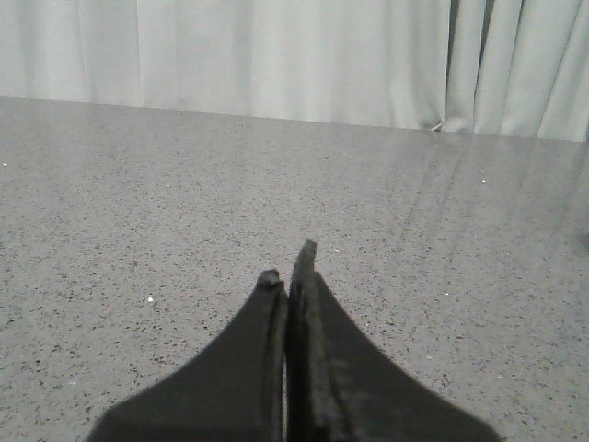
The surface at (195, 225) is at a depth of 43 cm.
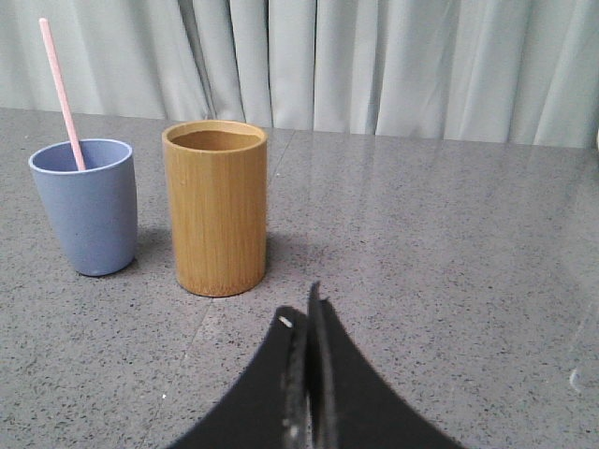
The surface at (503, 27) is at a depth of 69 cm.
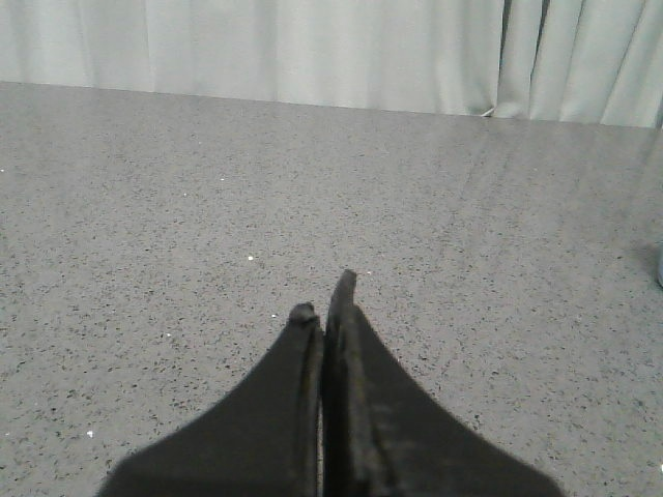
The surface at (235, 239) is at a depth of 45 cm.
